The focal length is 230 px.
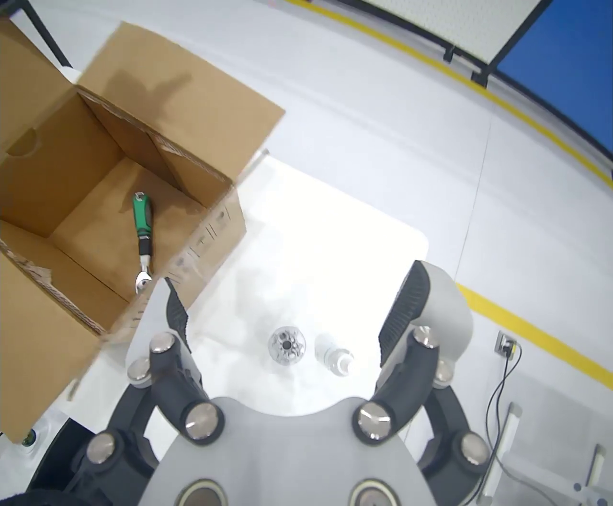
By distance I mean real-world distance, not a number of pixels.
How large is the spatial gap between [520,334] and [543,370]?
0.23 metres

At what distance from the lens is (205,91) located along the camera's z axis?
299mm

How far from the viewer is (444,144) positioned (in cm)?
142.4

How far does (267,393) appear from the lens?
38.1 centimetres

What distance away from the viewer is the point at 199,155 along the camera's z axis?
295 mm

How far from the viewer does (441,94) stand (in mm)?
1537

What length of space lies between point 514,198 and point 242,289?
1.82 meters

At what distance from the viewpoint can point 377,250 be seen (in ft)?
1.54

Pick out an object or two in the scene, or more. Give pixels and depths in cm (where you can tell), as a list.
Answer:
- cable [502,383]
- small white bottle [334,359]: 32.1 cm

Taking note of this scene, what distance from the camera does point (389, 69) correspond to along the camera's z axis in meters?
1.53

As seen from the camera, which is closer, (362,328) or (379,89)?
(362,328)

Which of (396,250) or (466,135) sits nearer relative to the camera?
(396,250)

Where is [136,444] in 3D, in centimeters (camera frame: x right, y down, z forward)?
(-4.9, 5.7, 6.4)

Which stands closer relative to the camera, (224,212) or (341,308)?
(224,212)

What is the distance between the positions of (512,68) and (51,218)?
2.52m

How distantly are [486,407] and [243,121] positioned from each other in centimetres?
153.3

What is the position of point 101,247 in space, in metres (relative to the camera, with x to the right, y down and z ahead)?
(-0.359, -0.009, 0.401)

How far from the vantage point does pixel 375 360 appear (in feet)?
1.36
